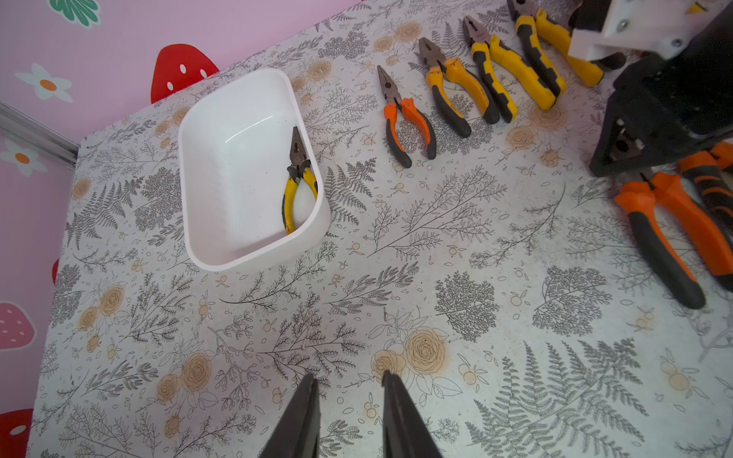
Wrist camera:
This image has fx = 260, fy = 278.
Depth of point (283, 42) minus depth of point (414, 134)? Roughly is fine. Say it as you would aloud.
five inches
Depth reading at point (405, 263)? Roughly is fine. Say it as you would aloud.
eleven inches
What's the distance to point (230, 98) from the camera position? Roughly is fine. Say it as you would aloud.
thirteen inches
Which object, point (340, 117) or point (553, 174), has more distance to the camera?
point (340, 117)
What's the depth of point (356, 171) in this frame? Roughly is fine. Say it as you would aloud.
thirteen inches
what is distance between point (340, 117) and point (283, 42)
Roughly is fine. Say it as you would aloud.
eight inches
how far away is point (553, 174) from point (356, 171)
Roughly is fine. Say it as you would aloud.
eight inches
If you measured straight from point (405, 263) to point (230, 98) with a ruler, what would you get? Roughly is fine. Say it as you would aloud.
twelve inches
